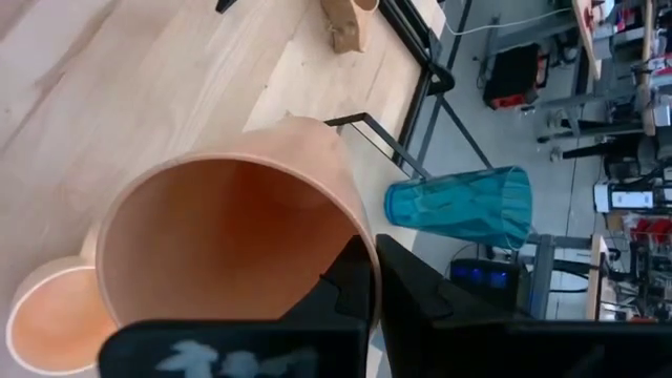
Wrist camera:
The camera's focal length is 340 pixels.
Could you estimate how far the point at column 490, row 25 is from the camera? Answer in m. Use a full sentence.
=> The range from the camera to the point at column 490, row 25 is 2.926 meters.
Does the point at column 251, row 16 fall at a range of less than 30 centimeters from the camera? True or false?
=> false
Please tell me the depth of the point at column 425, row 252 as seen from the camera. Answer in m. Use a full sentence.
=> The z-distance from the camera to the point at column 425, row 252 is 2.347 meters.
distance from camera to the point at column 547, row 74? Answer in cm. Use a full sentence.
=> The distance from the camera to the point at column 547, row 74 is 279.7 centimeters.
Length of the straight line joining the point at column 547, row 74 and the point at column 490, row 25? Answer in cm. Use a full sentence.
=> Measured point to point, the point at column 547, row 74 and the point at column 490, row 25 are 63.6 centimeters apart.
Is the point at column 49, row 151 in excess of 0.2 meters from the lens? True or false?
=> true
